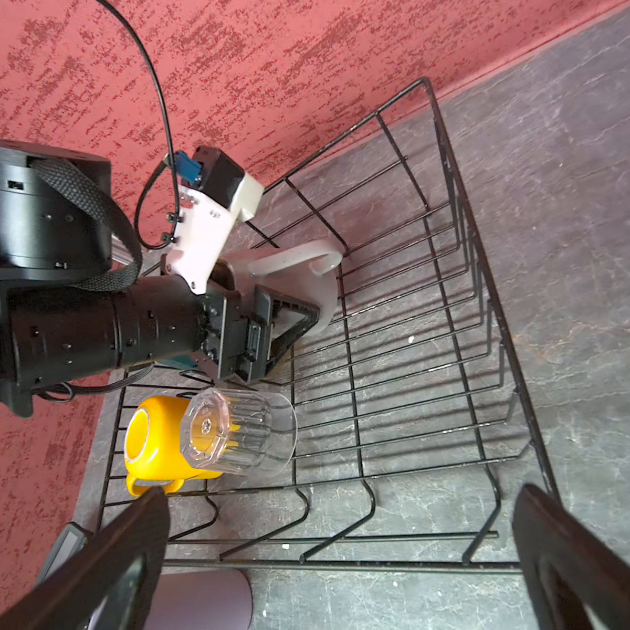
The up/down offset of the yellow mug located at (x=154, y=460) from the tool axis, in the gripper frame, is 0.20 m down.
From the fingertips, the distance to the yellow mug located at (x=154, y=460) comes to 0.33 m.
